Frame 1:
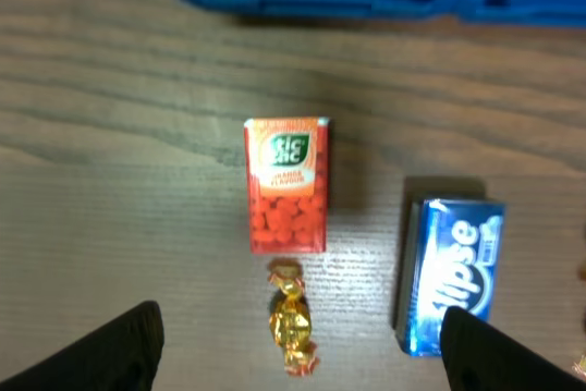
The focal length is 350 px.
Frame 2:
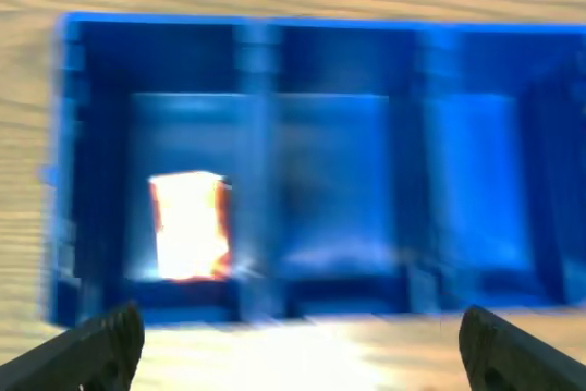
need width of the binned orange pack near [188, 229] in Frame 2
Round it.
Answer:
Roughly 0.04 m
